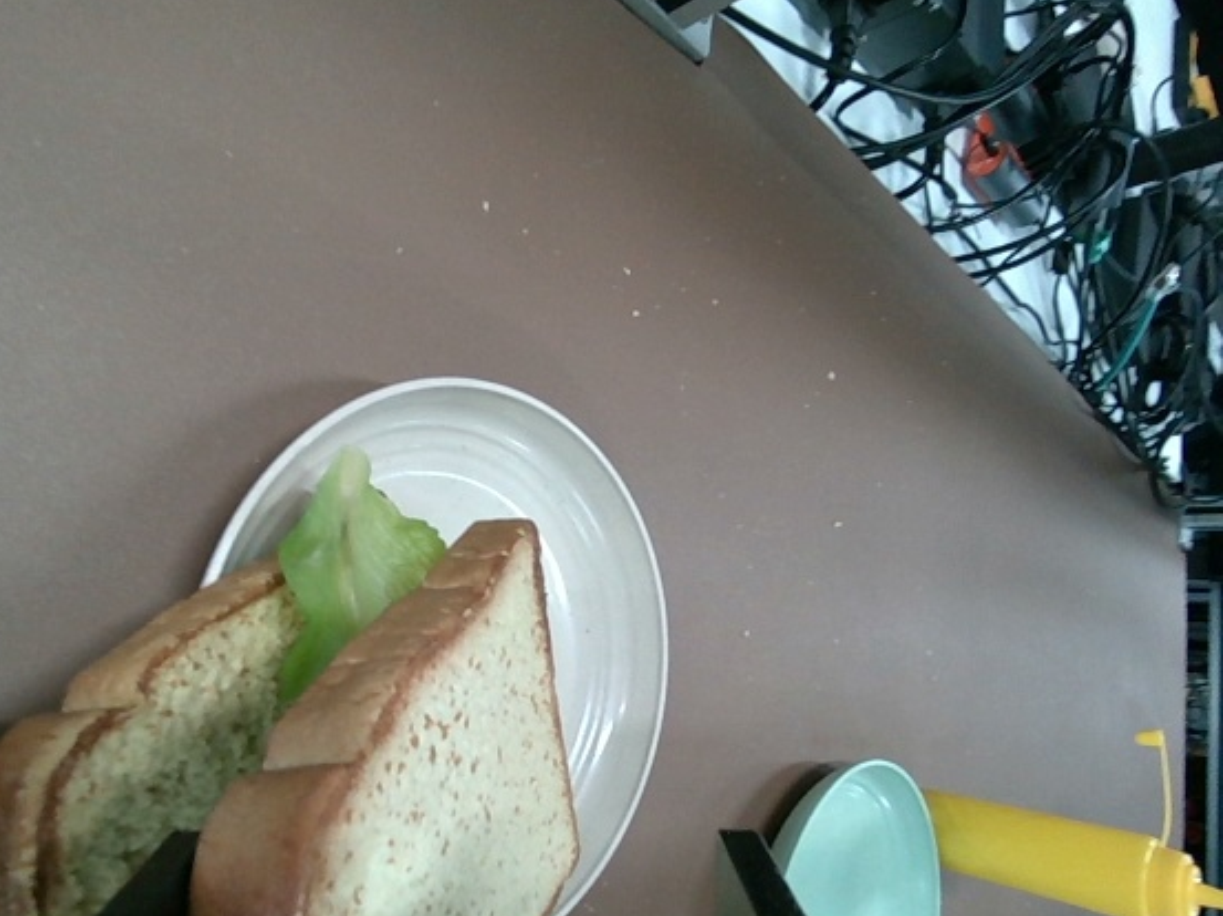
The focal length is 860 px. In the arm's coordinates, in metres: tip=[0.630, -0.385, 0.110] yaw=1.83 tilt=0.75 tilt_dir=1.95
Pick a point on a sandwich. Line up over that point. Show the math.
Sandwich: pixel (379, 813)
Where the gripper would land: (455, 843)
Gap right in the image ≈ -0.022 m
Gap up in the image ≈ 0.014 m
Image right, in the arm's axes = (cos(yaw), sin(yaw)) = (cos(1.83), sin(1.83)) = (-0.256, 0.967)
Image up, in the arm's axes = (-sin(yaw), cos(yaw)) = (-0.967, -0.256)
Move = gap right × image right + gap up × image up = -0.022 × (-0.256, 0.967) + 0.014 × (-0.967, -0.256) = (-0.008, -0.025) m
Target = tip + move = (0.630, -0.385) + (-0.008, -0.025) = (0.622, -0.410) m
Distance to move = √((-0.008)² + (-0.025)²) = 0.026 m
Lined up before moving (within 0.02 m)? 0.026 ≥ 0.02, so no
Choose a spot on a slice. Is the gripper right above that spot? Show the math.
Slice: pixel (379, 875)
Where the gripper would land: (455, 843)
Gap right in the image ≈ -0.024 m
Gap up in the image ≈ 0.004 m
Image right, in the arm's axes = (cos(yaw), sin(yaw)) = (cos(1.83), sin(1.83)) = (-0.256, 0.967)
Image up, in the arm's axes = (-sin(yaw), cos(yaw)) = (-0.967, -0.256)
Move = gap right × image right + gap up × image up = -0.024 × (-0.256, 0.967) + 0.004 × (-0.967, -0.256) = (0.002, -0.024) m
Target = tip + move = (0.630, -0.385) + (0.002, -0.024) = (0.632, -0.409) m
Distance to move = √(0.002² + (-0.024)²) = 0.024 m
Lined up (within 0.02 m)? 0.024 ≥ 0.02, so no
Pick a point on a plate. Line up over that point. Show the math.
Plate: pixel (463, 450)
Where the gripper would land: (455, 843)
Gap right in the image ≈ 0.085 m
Gap up in the image ≈ 0.087 m
Image right, in the arm's axes = (cos(yaw), sin(yaw)) = (cos(1.83), sin(1.83)) = (-0.256, 0.967)
Image up, in the arm's axes = (-sin(yaw), cos(yaw)) = (-0.967, -0.256)
Move = gap right × image right + gap up × image up = 0.085 × (-0.256, 0.967) + 0.087 × (-0.967, -0.256) = (-0.106, 0.060) m
Target = tip + move = (0.630, -0.385) + (-0.106, 0.060) = (0.524, -0.325) m
Distance to move = √((-0.106)² + 0.060²) = 0.122 m
Lined up before moving (within 0.02 m)? 0.122 ≥ 0.02, so no
